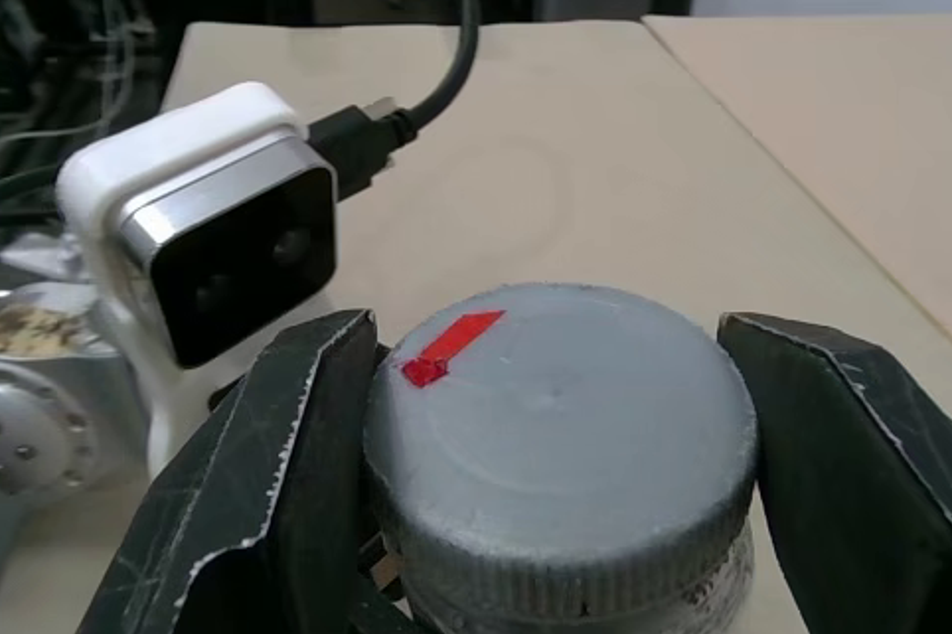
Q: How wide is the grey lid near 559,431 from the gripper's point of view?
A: 4.2 cm.
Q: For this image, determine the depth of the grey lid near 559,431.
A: 8.4 cm.
